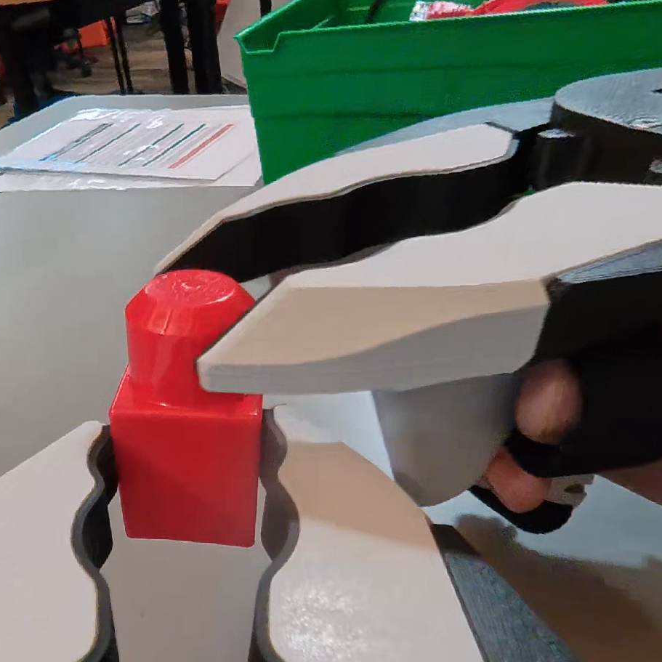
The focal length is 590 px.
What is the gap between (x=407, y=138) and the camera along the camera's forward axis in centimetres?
17.2

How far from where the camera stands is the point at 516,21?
0.40 meters

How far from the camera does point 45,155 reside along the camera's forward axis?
0.62 metres

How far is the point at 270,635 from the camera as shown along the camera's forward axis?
0.07 m

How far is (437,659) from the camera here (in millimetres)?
70

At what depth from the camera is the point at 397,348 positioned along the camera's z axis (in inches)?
4.07

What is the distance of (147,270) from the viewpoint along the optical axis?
1.313 ft

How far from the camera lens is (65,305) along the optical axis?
1.199ft
